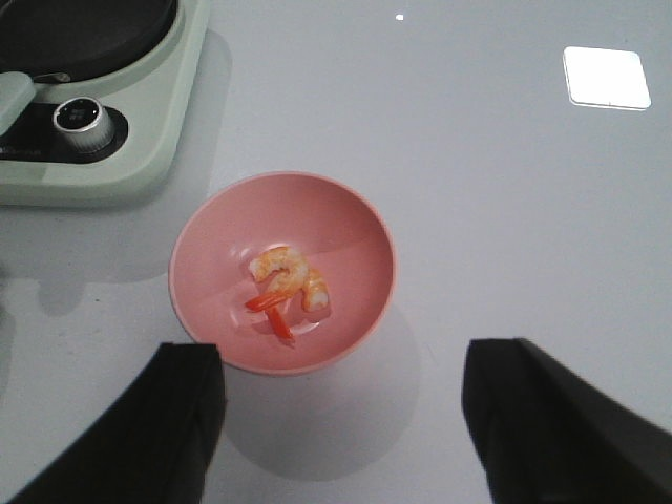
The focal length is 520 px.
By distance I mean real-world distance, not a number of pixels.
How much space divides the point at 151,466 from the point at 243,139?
37.9cm

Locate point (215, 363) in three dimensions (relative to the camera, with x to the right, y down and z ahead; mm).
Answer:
(-24, 25, 106)

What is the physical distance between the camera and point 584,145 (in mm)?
433

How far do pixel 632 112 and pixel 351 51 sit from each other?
10.00 inches

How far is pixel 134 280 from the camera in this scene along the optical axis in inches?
14.46

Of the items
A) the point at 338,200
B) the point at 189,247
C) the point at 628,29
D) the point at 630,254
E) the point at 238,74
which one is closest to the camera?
the point at 189,247

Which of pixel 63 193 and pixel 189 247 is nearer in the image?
pixel 189 247

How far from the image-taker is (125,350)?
342 millimetres

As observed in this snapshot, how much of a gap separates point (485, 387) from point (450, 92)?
1.324ft

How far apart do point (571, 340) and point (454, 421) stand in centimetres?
9.9

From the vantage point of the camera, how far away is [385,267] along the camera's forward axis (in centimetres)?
31.4

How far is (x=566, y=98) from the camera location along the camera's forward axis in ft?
1.509

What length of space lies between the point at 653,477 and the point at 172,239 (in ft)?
1.171

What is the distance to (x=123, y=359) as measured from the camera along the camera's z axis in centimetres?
33.9

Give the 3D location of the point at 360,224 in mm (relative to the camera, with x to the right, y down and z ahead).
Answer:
(18, -10, 339)

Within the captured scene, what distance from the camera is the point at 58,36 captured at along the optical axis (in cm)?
40.3

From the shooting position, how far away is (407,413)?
0.323 meters

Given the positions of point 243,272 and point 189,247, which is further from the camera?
point 243,272

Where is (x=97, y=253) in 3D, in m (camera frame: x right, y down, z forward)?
(-0.171, 0.010, 0.378)

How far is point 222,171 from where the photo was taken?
41.6 cm

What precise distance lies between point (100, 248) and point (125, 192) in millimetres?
55

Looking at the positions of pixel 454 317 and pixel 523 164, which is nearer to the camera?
pixel 454 317

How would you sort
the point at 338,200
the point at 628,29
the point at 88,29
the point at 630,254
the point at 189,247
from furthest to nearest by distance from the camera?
the point at 628,29
the point at 88,29
the point at 630,254
the point at 338,200
the point at 189,247
